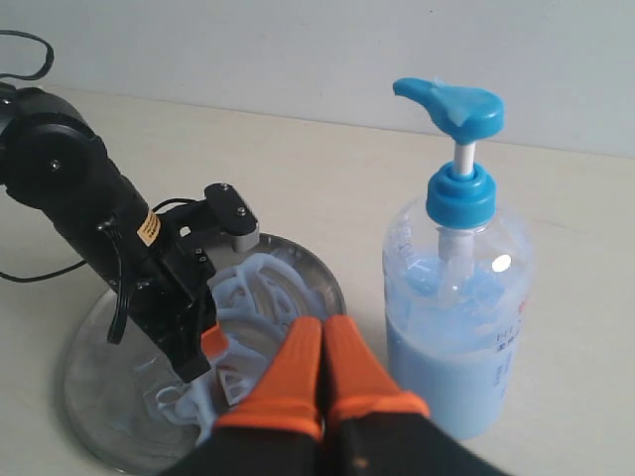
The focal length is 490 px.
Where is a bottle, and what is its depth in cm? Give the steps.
Location: (457, 252)
Edge pixels: (383, 255), (532, 264)
Apparent size = sqrt((532 - 383)^2 + (264 - 255)^2) = 149 px
True size ≈ 8.2 cm
Distance = focal length * true size / apparent size = 490 * 8.2 / 149 = 27.0 cm
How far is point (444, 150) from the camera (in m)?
0.635
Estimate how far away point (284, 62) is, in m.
0.683
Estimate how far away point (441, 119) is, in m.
0.229
